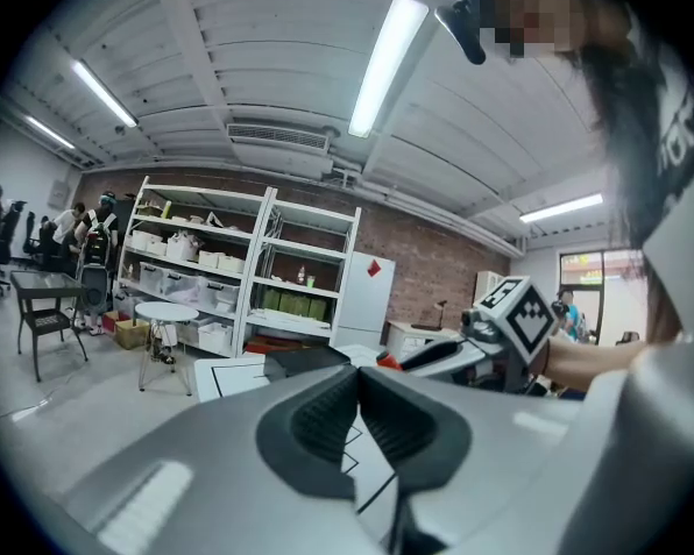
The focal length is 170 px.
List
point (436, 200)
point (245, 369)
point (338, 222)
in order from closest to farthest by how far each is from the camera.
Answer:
1. point (245, 369)
2. point (338, 222)
3. point (436, 200)

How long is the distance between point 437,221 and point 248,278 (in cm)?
292.0

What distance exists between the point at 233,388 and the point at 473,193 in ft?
11.30

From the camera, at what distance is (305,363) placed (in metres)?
0.48

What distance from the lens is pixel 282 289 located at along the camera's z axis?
6.982ft

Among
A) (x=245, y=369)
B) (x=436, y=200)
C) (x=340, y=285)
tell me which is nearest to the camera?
(x=245, y=369)

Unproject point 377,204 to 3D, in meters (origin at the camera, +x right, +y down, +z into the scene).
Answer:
(0.499, -1.206, 2.719)

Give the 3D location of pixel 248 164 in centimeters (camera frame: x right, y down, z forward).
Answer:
(-150.8, -172.1, 222.2)

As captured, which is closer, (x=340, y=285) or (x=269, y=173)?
(x=340, y=285)

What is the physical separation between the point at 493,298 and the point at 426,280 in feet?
9.67

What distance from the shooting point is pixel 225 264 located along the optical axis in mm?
1694

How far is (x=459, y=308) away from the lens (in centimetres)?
298.3

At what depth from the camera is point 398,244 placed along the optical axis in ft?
9.11

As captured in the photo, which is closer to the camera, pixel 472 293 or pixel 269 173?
pixel 269 173

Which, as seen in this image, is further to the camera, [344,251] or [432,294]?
[432,294]

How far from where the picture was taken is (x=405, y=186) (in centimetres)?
266.4

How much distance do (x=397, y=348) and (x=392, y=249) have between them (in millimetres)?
1520

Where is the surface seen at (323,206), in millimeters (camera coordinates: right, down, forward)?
(-368, -1087, 2563)

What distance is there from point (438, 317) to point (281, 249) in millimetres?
2829

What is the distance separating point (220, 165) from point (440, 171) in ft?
10.99

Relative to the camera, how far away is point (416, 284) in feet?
9.27

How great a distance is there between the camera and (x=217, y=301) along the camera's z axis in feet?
5.33

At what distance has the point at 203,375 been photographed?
14.30 inches
